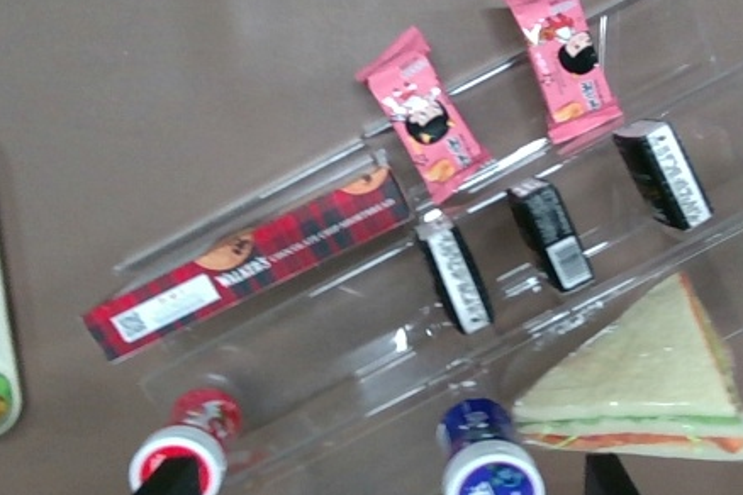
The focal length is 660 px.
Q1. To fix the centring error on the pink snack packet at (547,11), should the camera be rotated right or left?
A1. right

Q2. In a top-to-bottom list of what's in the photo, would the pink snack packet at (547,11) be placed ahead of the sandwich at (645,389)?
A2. yes

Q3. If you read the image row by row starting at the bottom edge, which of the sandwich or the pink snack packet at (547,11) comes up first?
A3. the sandwich

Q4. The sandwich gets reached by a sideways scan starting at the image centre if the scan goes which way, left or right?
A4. right

